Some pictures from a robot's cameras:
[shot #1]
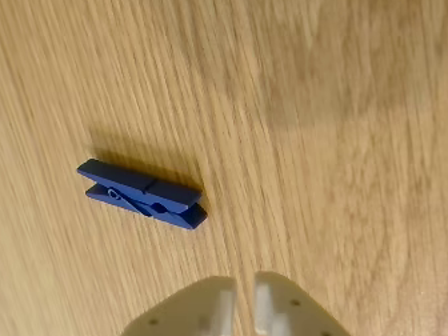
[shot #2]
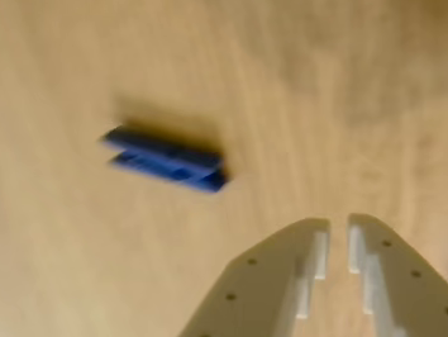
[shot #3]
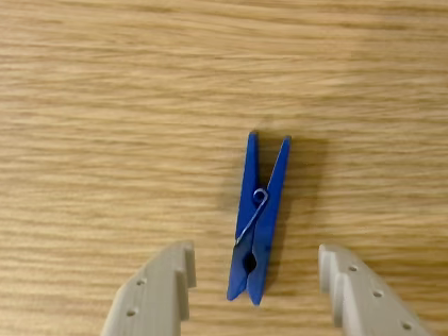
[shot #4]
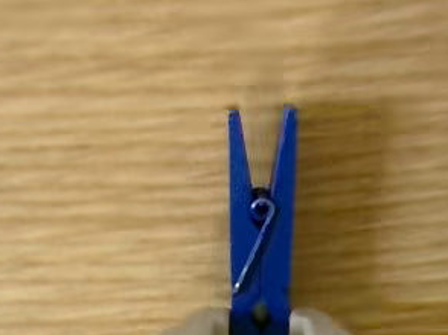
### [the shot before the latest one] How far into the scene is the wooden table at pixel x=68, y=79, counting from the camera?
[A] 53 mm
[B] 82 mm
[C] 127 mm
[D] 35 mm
C

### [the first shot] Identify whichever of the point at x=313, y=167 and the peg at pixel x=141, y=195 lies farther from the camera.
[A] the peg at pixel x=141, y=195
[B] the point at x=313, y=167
A

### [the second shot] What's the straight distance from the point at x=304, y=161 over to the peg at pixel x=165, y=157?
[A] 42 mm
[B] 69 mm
A

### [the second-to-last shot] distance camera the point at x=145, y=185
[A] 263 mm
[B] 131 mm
B

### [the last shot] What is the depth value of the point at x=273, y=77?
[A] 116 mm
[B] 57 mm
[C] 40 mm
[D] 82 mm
A

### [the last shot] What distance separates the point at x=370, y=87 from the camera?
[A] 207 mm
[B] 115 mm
B

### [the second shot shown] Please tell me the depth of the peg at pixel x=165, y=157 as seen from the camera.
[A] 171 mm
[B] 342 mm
A

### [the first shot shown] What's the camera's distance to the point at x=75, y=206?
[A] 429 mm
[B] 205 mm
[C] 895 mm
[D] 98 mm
B

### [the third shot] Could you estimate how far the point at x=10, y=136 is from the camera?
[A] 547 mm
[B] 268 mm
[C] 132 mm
C

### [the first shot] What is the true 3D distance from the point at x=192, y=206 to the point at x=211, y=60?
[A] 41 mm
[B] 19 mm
A

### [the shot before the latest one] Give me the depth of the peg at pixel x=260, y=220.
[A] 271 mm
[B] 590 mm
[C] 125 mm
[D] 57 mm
C

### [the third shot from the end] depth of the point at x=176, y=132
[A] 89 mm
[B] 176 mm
B

